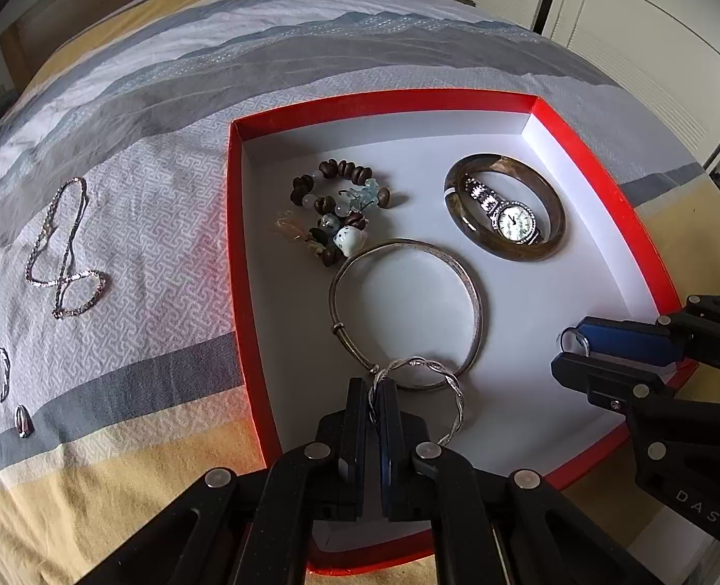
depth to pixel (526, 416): 11.7 cm
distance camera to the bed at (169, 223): 15.4 cm
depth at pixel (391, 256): 14.9 cm
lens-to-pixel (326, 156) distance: 17.7 cm
